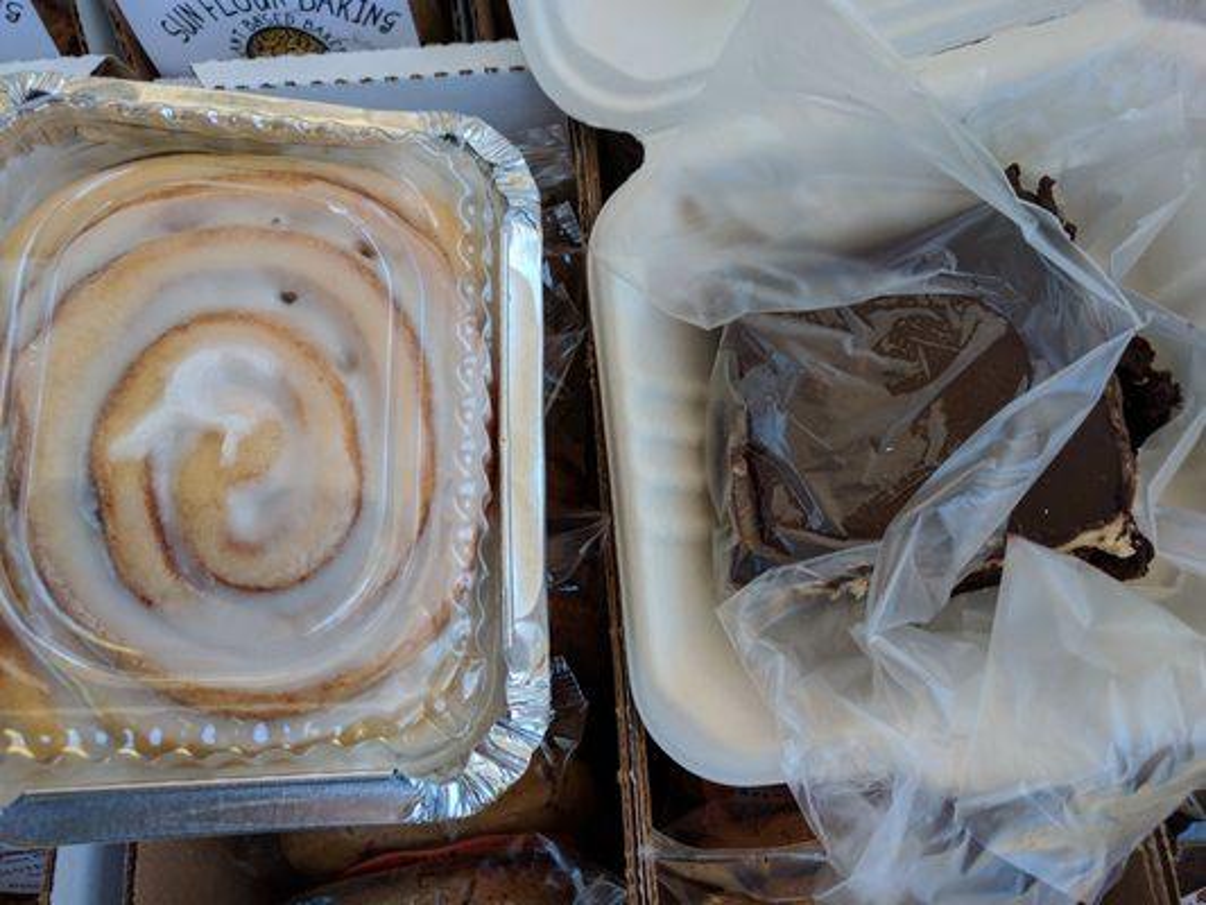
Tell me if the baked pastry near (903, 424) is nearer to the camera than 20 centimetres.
no
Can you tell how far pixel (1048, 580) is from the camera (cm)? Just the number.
35.7
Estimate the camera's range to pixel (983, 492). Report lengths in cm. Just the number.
35.8
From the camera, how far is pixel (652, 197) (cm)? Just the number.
39.4
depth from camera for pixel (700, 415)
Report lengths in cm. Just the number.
39.3
